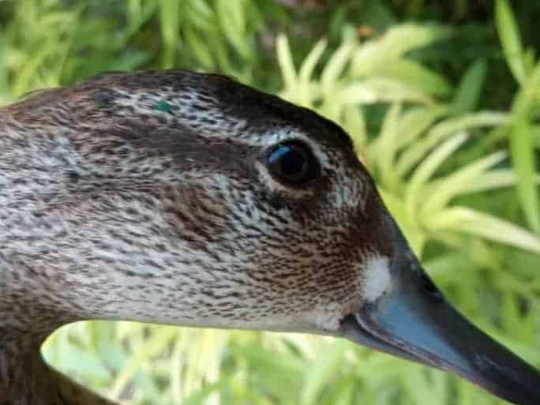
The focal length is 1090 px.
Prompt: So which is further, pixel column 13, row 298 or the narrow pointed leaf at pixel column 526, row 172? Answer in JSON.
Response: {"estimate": "narrow pointed leaf at pixel column 526, row 172"}

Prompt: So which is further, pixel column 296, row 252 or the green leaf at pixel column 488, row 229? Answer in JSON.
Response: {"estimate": "green leaf at pixel column 488, row 229"}

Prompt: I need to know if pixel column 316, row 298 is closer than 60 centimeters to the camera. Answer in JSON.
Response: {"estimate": true}

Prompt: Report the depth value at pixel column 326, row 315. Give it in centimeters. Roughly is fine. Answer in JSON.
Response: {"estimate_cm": 39}

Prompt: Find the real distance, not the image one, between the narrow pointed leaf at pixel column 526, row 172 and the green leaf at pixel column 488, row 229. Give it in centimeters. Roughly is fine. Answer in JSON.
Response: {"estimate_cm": 4}

